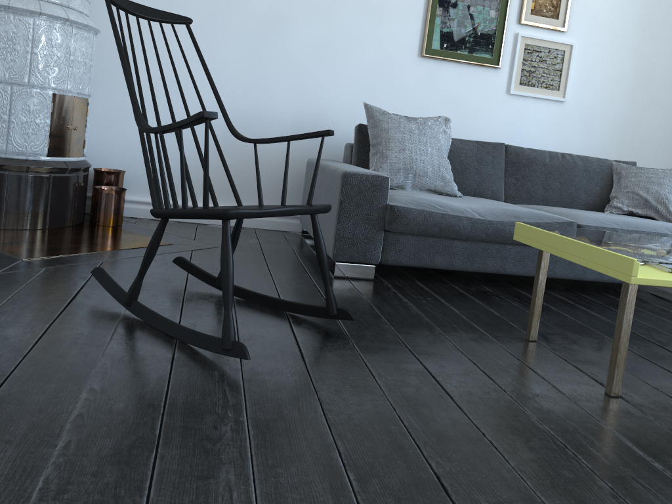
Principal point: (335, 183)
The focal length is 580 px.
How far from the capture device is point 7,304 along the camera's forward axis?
173 cm

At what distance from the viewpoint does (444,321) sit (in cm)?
212

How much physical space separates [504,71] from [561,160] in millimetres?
722

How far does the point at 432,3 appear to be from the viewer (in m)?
3.72

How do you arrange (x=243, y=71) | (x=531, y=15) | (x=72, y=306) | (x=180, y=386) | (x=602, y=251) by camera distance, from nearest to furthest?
(x=180, y=386)
(x=602, y=251)
(x=72, y=306)
(x=243, y=71)
(x=531, y=15)

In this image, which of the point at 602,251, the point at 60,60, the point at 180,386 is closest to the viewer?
the point at 180,386

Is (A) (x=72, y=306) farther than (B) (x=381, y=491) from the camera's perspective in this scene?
Yes

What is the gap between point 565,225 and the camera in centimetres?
275

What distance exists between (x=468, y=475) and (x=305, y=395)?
42 cm

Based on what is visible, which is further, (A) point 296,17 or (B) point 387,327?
(A) point 296,17

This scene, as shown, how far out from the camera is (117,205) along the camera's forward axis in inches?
122

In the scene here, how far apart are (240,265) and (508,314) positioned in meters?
1.16

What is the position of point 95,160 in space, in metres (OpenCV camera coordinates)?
(-1.42, -0.13, 3.40)

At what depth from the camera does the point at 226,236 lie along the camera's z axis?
5.04ft

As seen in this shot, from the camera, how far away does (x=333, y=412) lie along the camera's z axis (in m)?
1.30

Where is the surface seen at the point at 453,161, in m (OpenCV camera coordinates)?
(0.69, -0.13, 3.41)

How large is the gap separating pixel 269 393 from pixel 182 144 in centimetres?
70

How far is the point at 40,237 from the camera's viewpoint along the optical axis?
263 cm

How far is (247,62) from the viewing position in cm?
353

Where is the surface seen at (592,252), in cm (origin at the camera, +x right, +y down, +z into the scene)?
(73, 20, 164)

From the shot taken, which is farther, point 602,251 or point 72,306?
point 72,306

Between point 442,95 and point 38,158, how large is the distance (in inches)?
94.9

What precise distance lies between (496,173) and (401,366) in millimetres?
2101
